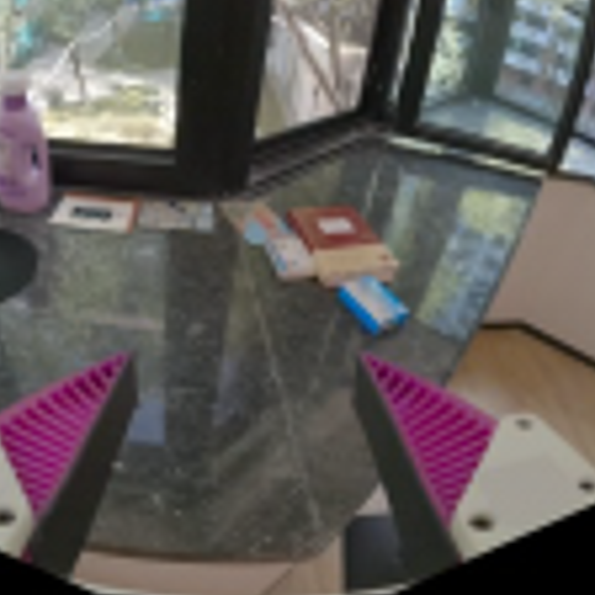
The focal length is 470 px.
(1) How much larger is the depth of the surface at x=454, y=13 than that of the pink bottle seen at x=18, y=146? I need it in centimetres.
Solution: 47.6cm
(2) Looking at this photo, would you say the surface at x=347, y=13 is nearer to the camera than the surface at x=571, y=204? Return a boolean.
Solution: true
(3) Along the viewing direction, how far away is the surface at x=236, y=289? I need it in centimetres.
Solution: 76.0cm
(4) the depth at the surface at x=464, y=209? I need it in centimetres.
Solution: 115.0cm
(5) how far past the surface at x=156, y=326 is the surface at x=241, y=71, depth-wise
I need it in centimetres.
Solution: 11.1cm
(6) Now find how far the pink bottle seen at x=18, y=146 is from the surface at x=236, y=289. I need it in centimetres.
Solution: 47.2cm
